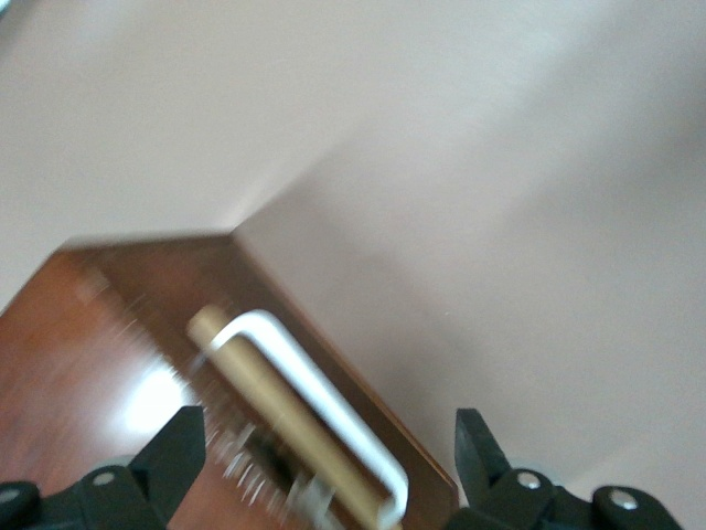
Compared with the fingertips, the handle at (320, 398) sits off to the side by 13 mm left.
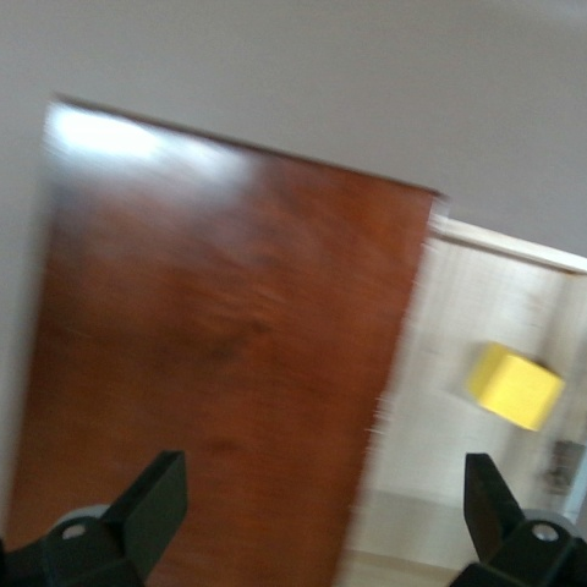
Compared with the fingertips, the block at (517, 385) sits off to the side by 148 mm right.
